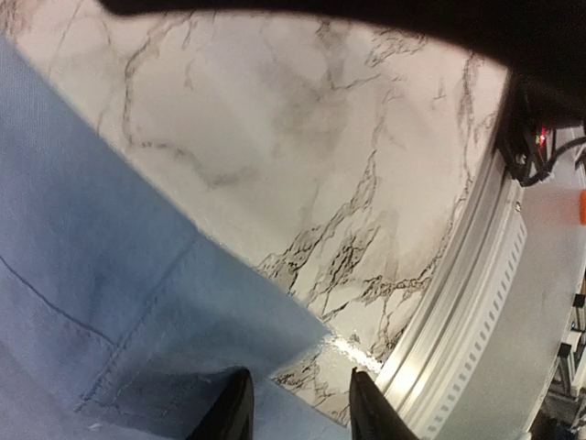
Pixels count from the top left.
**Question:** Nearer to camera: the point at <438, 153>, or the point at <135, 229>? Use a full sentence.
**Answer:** Between the point at <438, 153> and the point at <135, 229>, the lens is nearest to the point at <135, 229>.

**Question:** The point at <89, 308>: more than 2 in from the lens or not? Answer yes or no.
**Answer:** yes

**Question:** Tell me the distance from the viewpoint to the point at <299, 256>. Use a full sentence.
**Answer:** The point at <299, 256> sits 5.6 in from the camera.

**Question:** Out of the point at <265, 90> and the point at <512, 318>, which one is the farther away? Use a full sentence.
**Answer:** Measured from the camera, the farther of the point at <265, 90> and the point at <512, 318> is the point at <512, 318>.

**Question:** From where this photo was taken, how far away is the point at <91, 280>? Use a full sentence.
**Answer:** The point at <91, 280> has a depth from the camera of 3.7 in.

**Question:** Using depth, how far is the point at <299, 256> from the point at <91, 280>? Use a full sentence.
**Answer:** From the point at <299, 256> to the point at <91, 280> it is 3.5 in.

